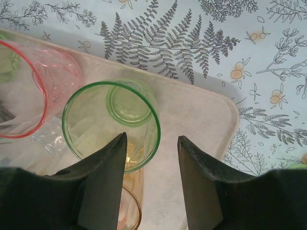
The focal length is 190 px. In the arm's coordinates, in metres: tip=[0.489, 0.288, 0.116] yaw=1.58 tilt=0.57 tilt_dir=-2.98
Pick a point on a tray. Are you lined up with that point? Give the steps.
Tray: at (201, 120)
Going straight down, the gripper lands at: (160, 106)
Gap right in the image ≈ 0.053 m
Gap up in the image ≈ -0.016 m
Image right, in the arm's axes = (cos(yaw), sin(yaw)) = (cos(1.58), sin(1.58)) = (-0.009, 1.000)
Image up, in the arm's axes = (-sin(yaw), cos(yaw)) = (-1.000, -0.009)
Move = gap right * image right + gap up * image up = 0.053 * (-0.009, 1.000) + (-0.016) * (-1.000, -0.009) = (0.016, 0.053) m
Goal = tip + move = (0.489, 0.288) + (0.016, 0.053) = (0.505, 0.341) m
Distance to move = sqrt(0.016^2 + 0.053^2) = 0.055 m
Lined up (within 0.02 m)? 0.055 >= 0.02, so no
